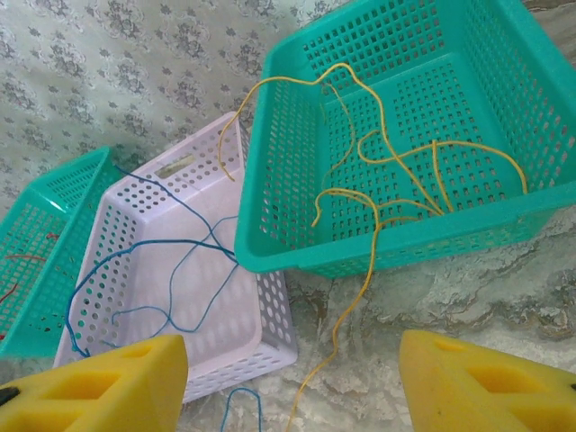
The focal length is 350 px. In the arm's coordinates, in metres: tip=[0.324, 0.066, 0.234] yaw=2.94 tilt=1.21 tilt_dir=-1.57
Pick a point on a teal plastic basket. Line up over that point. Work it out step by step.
Teal plastic basket: pixel (464, 69)
Spot straight below the gripper: below the image
Gap right in the image: about 0.134 m
Gap up in the image: about 0.368 m
Image right, in the arm's axes = (cos(yaw), sin(yaw)) = (cos(2.94), sin(2.94)) = (-0.980, 0.200)
Image up, in the arm's axes = (-sin(yaw), cos(yaw)) = (-0.200, -0.980)
Move = gap right * image right + gap up * image up = 0.134 * (-0.980, 0.200) + 0.368 * (-0.200, -0.980) = (-0.205, -0.334) m
Goal = tip + move = (0.324, 0.066) + (-0.205, -0.334) = (0.119, -0.268) m
Distance to move = sqrt((-0.205)^2 + (-0.334)^2) = 0.392 m
Lined up already (within 0.02 m)? 0.392 >= 0.02, so no
